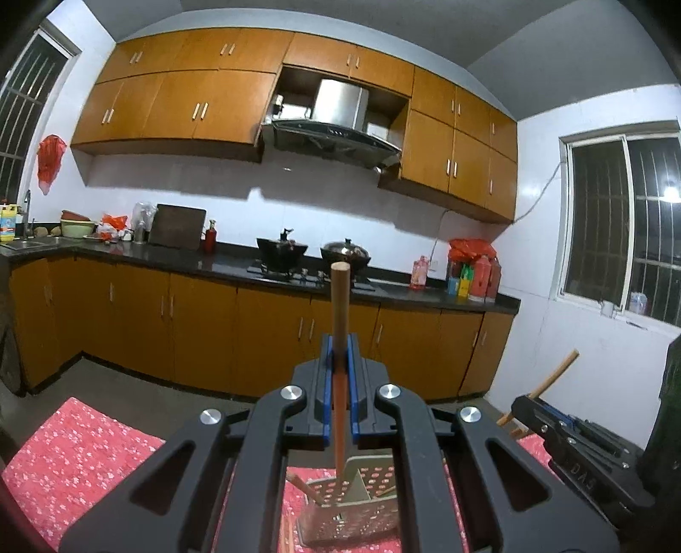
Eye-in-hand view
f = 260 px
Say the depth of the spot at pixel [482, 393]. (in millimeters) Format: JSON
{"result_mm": 1794}
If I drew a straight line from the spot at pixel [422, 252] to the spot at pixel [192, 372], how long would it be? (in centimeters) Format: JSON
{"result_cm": 187}
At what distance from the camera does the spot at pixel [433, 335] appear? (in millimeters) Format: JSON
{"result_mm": 1528}
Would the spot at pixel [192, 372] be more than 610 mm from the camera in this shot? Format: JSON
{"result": true}
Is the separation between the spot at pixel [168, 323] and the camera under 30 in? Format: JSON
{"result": false}
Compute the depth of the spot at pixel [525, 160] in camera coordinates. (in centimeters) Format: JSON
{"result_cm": 166}
